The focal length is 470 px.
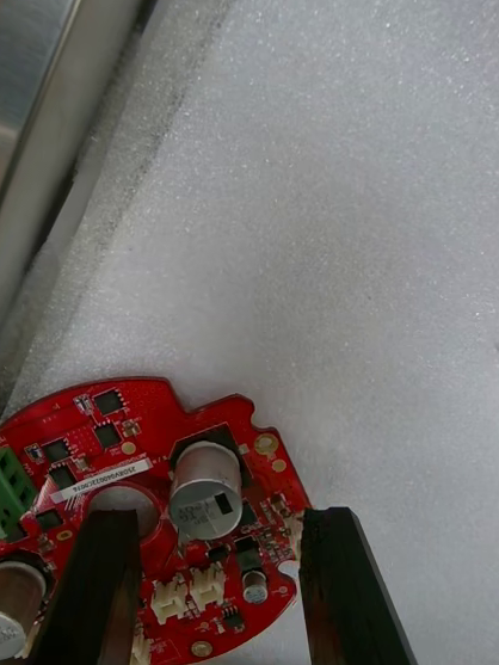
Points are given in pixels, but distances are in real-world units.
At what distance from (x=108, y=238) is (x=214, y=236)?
0.022m

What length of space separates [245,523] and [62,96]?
106 millimetres

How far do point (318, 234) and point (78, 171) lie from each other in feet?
0.167

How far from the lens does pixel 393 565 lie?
157 mm

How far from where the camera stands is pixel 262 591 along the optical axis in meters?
0.126

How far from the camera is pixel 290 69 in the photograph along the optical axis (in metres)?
0.086

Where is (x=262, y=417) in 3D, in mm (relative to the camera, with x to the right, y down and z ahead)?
(3, 22, 123)

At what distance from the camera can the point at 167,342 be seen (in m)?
0.109

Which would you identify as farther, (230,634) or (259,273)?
(230,634)

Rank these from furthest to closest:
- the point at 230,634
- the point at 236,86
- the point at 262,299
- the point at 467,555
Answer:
1. the point at 467,555
2. the point at 230,634
3. the point at 262,299
4. the point at 236,86

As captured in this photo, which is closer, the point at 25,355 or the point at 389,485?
the point at 25,355

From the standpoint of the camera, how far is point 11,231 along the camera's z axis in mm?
73

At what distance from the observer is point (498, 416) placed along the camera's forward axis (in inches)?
5.22

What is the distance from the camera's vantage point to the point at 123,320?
0.105 meters

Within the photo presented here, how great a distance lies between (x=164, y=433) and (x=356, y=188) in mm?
72

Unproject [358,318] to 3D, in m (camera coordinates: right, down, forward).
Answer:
(0.026, -0.004, 0.113)

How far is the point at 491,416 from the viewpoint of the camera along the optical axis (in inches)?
5.21

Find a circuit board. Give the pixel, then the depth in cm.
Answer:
(128, 435), 11.4 cm
